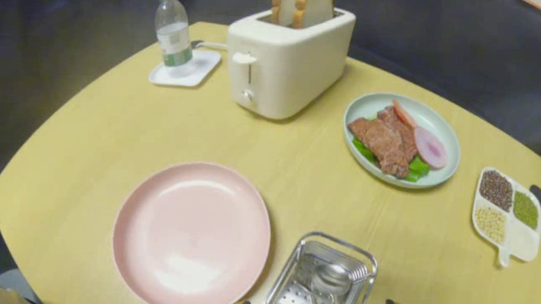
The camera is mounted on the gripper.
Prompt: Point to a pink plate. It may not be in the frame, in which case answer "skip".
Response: 191,235

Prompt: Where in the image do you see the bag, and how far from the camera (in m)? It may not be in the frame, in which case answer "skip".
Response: skip

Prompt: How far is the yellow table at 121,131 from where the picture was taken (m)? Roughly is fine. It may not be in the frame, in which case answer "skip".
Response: Roughly 0.49 meters.

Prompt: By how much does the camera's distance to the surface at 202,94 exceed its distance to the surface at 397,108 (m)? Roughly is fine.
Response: Roughly 0.09 meters.

